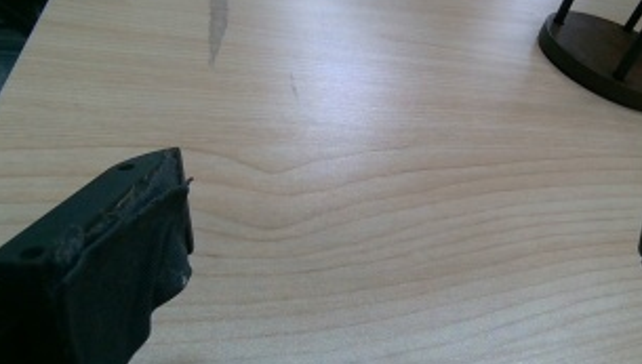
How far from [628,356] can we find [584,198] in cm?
7.0

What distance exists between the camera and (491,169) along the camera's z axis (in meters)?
0.188

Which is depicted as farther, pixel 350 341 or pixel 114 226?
pixel 350 341

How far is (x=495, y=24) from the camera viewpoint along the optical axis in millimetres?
296

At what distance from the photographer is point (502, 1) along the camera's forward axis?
1.086ft

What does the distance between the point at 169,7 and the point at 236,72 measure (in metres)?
0.062

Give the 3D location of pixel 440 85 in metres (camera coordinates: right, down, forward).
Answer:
(0.062, -0.050, 0.228)

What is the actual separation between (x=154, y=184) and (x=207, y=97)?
11.6 cm

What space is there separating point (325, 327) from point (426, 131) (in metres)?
0.104

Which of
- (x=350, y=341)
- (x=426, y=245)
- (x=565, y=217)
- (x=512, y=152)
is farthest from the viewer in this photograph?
(x=512, y=152)

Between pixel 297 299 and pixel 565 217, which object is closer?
pixel 297 299

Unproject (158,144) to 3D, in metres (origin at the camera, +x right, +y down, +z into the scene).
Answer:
(-0.056, -0.014, 0.166)

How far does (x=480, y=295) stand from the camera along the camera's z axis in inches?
5.65

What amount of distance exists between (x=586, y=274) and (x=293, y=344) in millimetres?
108

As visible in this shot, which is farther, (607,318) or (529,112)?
(529,112)

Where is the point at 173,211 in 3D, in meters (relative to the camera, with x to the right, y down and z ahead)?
(-0.025, 0.005, 0.082)

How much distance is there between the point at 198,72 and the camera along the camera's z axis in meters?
0.198

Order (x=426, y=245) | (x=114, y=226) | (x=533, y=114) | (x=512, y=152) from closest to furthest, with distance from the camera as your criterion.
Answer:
(x=114, y=226) → (x=426, y=245) → (x=512, y=152) → (x=533, y=114)

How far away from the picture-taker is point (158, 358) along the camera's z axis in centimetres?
11.7

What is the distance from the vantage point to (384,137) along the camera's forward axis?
190 mm

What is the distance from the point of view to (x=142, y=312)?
0.251 feet

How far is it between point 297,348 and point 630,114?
236mm

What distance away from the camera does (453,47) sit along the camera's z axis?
259 mm
